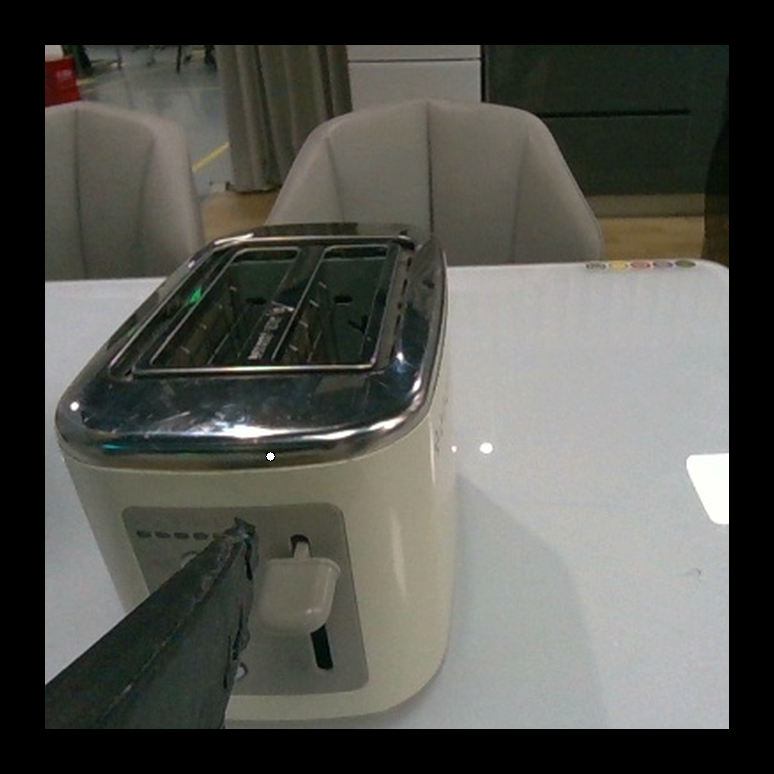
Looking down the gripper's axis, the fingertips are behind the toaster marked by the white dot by 0.122 meters.
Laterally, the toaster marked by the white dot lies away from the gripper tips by 0.074 meters left.
